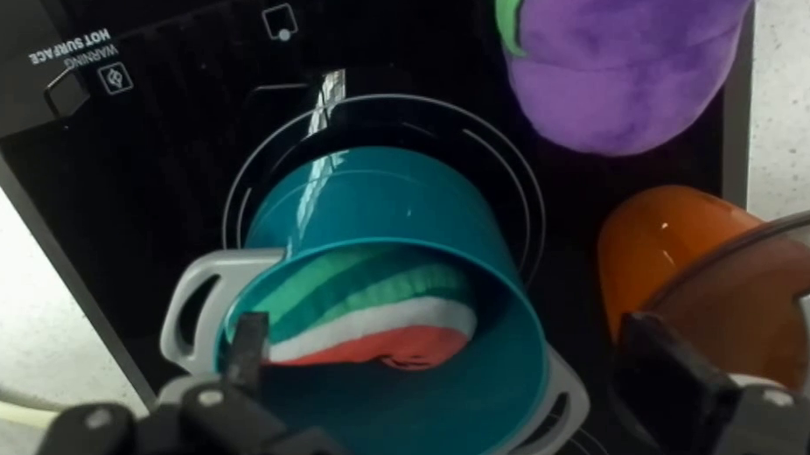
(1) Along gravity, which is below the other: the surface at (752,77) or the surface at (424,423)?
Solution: surface at (752,77)
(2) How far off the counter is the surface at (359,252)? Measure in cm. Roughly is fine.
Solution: 8
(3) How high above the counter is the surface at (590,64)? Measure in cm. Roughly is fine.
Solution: 6
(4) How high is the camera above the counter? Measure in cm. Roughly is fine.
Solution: 24
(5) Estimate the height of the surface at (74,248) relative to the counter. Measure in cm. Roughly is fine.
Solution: 0
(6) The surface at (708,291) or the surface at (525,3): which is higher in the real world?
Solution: surface at (708,291)
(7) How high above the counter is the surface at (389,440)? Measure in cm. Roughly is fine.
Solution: 7
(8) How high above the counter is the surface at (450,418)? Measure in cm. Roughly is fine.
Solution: 7
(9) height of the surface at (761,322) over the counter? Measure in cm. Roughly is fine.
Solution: 9
